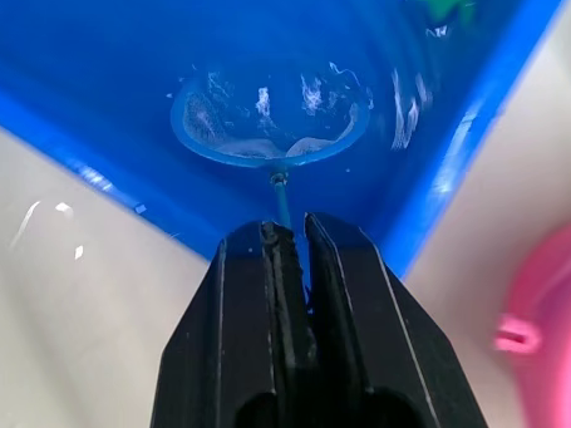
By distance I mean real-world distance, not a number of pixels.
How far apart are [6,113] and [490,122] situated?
14.8 centimetres

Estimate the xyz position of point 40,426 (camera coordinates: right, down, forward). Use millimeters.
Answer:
(-125, 108, 249)

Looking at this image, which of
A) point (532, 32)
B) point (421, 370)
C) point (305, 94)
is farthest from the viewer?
point (305, 94)

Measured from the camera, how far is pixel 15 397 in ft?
0.823

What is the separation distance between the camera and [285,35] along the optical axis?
194 millimetres

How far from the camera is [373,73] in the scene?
18.8 cm

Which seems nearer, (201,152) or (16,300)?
(201,152)

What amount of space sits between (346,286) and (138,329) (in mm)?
193

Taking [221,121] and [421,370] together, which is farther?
[221,121]

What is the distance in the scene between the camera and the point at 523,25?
129mm

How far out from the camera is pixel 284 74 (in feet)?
0.619

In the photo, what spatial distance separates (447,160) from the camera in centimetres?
13.0

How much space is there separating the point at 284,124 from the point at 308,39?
4.4 centimetres

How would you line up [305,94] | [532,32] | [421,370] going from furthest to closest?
[305,94] → [532,32] → [421,370]

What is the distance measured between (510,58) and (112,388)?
223 mm

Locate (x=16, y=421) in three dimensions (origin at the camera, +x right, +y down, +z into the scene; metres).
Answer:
(-0.138, 0.107, 0.251)

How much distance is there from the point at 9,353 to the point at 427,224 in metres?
0.228

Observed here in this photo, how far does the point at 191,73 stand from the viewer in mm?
199

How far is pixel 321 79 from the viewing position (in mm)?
189

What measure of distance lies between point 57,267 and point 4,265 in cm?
3.1

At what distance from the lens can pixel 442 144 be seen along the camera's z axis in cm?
13.3

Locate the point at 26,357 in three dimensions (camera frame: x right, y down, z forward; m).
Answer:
(-0.133, 0.073, 0.249)
